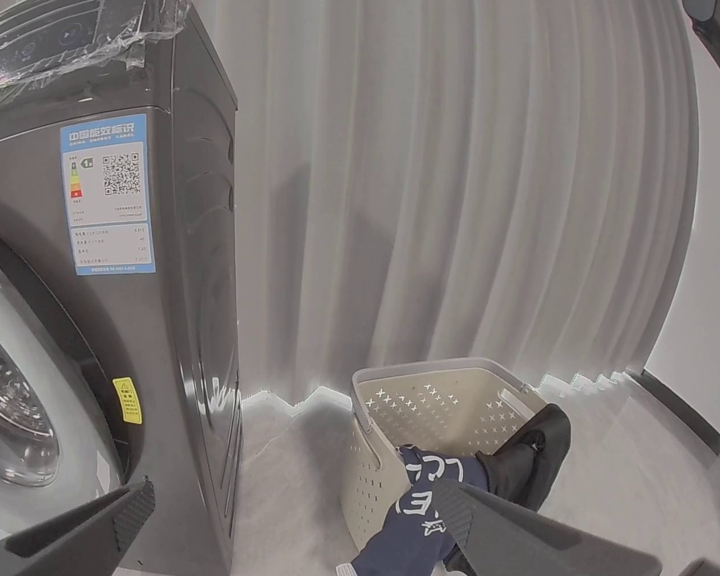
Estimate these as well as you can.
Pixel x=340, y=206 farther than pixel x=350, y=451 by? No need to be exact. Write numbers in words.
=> twenty-seven centimetres
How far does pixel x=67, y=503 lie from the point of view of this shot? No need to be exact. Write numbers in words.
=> eighteen centimetres
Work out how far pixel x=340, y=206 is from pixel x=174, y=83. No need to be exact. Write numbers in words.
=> sixty-five centimetres
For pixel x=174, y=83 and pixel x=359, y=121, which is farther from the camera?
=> pixel x=359, y=121
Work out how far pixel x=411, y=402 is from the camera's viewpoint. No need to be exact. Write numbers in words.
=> sixty-four centimetres
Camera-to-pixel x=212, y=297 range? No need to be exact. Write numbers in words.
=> thirty-three centimetres
